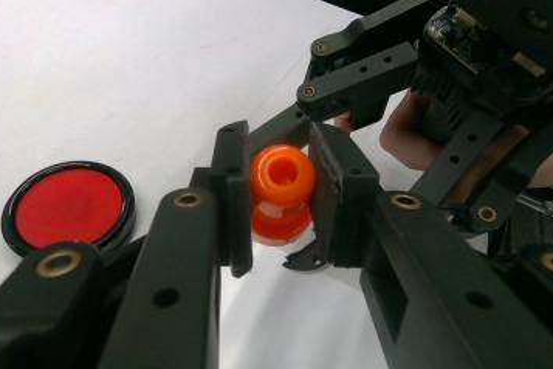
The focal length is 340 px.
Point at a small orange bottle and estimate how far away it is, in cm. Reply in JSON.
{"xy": [281, 166], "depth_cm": 10.5}
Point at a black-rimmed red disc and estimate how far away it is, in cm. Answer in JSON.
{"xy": [70, 205], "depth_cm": 19.1}
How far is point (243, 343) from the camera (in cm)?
17.2
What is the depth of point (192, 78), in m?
0.298
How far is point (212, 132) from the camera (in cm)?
26.1
